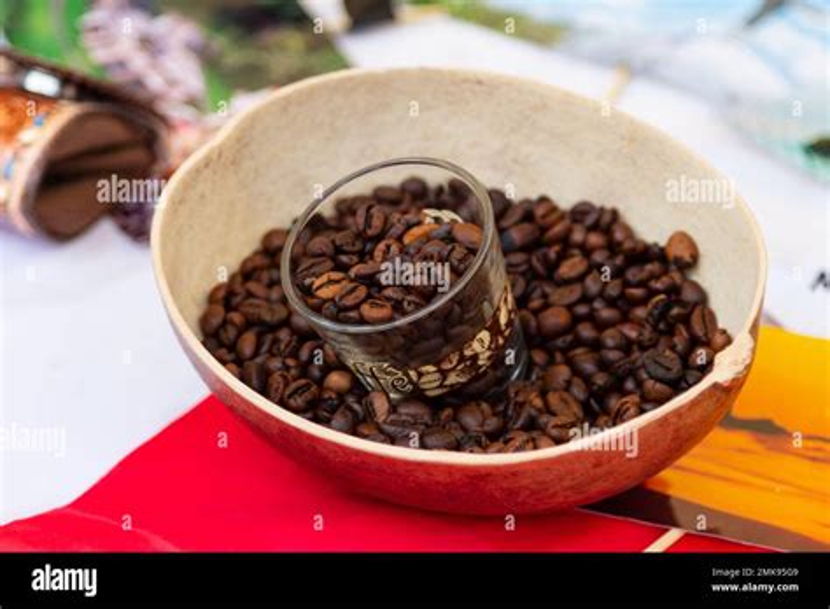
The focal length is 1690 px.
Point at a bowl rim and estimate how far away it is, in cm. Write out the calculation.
Pixel: (193, 345)
Edge pixels: (151, 240), (750, 340)
Size in pixels = √((750 - 151)² + (340 - 240)²) = 607 px
Physical size ≈ 17.7 cm
Distance = focal length × physical size / size in pixels = 1690 × 17.7 / 607 = 49.3 cm
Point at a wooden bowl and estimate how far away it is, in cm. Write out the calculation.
Pixel: (499, 158)
Edge pixels: (168, 184), (752, 336)
Size in pixels = √((752 - 168)² + (336 - 184)²) = 603 px
Physical size ≈ 20.7 cm
Distance = focal length × physical size / size in pixels = 1690 × 20.7 / 603 = 58.0 cm
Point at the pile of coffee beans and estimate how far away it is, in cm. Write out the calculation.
Pixel: (562, 300)
Edge pixels: (200, 321), (725, 331)
Size in pixels = √((725 - 200)² + (331 - 321)²) = 525 px
Physical size ≈ 17.2 cm
Distance = focal length × physical size / size in pixels = 1690 × 17.2 / 525 = 55.4 cm
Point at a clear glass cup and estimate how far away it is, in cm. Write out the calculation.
Pixel: (436, 329)
Edge pixels: (347, 175), (484, 396)
Size in pixels = √((484 - 347)² + (396 - 175)²) = 260 px
Physical size ≈ 8.0 cm
Distance = focal length × physical size / size in pixels = 1690 × 8.0 / 260 = 52.0 cm
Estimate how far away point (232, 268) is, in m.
0.589
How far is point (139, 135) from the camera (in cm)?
67.0
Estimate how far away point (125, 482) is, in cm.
56.7
